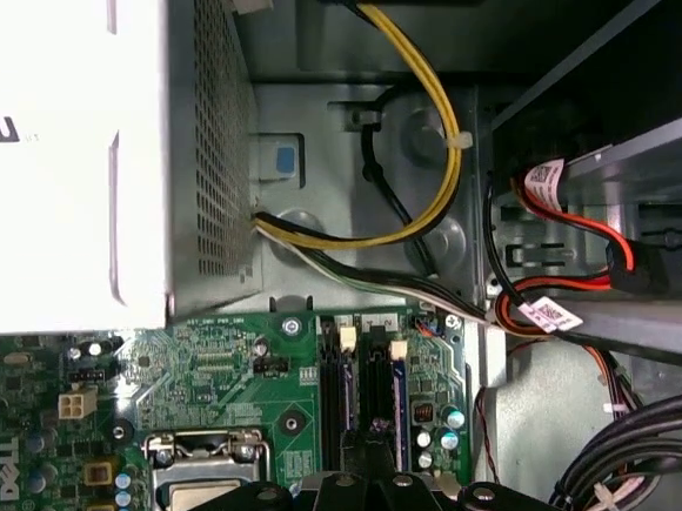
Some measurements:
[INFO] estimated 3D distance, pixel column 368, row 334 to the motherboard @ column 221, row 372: 6.8 centimetres
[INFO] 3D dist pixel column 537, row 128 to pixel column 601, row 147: 3.8 centimetres
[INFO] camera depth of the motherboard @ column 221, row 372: 20.6 centimetres
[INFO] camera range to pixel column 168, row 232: 6.8 centimetres
